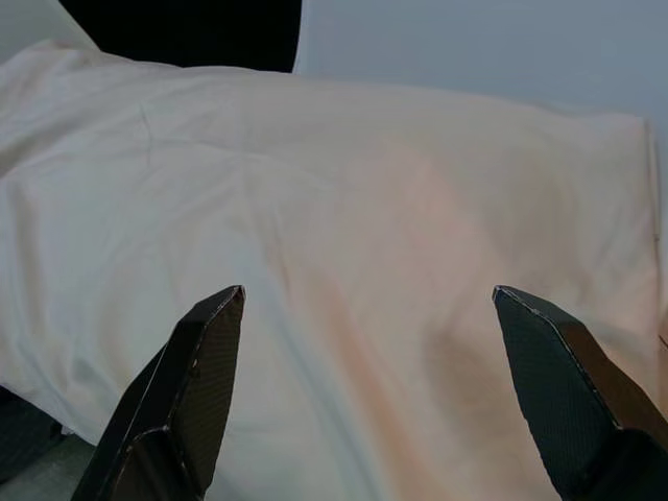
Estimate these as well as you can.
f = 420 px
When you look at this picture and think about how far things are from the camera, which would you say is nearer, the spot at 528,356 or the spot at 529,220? It looks like the spot at 528,356 is nearer.
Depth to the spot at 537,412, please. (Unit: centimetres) 9.0 centimeters.
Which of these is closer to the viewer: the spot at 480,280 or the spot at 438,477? the spot at 438,477
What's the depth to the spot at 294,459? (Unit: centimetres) It's roughly 17.7 centimeters from the lens.
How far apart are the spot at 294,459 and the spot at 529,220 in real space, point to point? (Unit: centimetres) My estimate is 16.2 centimeters.
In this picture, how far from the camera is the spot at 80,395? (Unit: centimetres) Somewhere near 24.3 centimeters.
